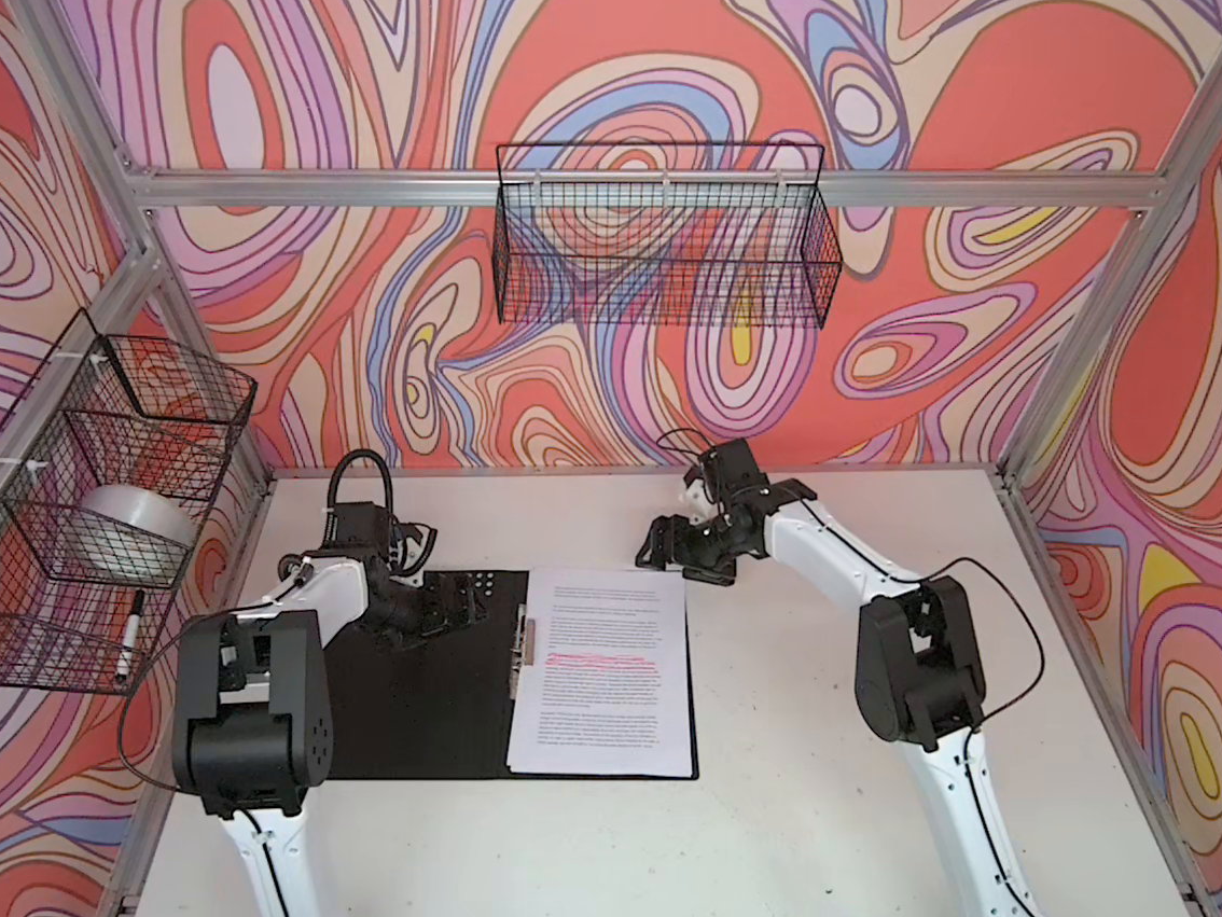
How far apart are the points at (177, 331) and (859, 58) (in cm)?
89.0
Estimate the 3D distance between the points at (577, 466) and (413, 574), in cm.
43.7
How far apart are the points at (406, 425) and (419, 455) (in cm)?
6.2
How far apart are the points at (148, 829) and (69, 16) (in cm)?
86.7
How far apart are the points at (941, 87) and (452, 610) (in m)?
0.80
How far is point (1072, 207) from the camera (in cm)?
97.4
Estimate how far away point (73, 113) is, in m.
0.83
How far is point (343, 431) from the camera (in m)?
1.22
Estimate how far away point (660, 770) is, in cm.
92.7
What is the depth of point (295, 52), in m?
0.83
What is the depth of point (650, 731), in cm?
95.1
